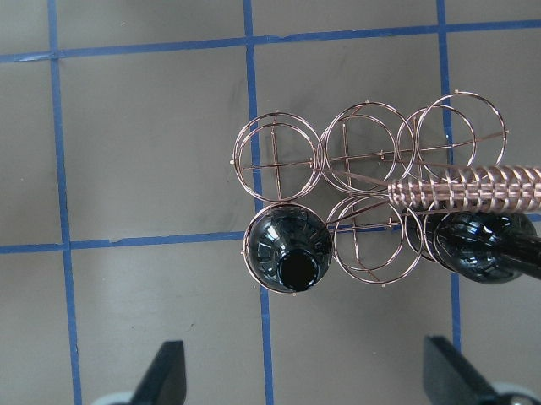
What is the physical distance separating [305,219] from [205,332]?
24.9 cm

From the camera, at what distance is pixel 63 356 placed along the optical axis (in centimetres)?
49.4

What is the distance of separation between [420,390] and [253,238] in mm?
329

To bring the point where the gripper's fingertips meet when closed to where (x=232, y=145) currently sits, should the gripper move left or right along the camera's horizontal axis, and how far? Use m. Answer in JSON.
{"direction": "left", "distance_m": 0.064}

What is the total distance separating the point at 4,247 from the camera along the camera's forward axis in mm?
490

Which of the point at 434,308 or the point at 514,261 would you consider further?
the point at 434,308

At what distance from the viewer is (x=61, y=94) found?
483 millimetres

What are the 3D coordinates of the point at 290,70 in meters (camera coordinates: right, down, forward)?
(0.018, -0.160, 0.480)

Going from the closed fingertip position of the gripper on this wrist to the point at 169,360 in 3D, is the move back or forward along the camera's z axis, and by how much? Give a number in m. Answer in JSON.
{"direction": "back", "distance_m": 0.032}

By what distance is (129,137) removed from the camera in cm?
48.4

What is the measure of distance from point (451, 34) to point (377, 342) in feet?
1.288

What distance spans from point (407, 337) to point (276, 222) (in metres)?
0.279

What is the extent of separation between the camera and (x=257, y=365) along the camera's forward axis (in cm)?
49.2

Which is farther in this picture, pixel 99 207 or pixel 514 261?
pixel 99 207

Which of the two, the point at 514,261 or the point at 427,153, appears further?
the point at 427,153

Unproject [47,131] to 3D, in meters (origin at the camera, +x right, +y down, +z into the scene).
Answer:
(-0.283, -0.086, 0.484)

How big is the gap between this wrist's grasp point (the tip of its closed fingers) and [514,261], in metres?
0.199

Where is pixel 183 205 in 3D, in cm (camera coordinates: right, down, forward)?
(-11.4, 0.7, 48.6)

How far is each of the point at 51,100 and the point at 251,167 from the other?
262 millimetres

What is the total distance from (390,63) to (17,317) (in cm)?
56.5

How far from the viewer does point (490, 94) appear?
0.480m

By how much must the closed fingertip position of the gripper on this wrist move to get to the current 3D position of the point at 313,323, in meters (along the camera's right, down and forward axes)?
(0.036, 0.095, 0.330)

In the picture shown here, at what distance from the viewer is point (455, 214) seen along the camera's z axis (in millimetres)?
345

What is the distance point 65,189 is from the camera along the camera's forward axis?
19.16 inches

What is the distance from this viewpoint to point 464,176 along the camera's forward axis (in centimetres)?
16.3
